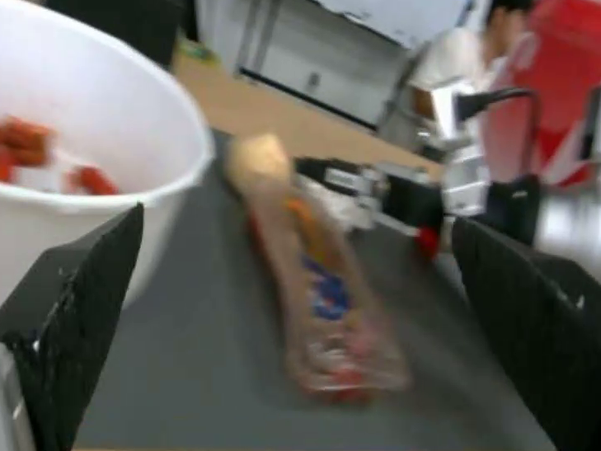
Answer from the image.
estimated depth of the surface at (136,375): 0.240 m
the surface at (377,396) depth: 0.323 m
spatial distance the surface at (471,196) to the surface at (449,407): 0.137 m
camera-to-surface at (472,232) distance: 0.117 m
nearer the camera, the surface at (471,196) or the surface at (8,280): the surface at (8,280)
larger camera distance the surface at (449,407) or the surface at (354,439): the surface at (449,407)
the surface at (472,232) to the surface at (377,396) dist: 0.229 m
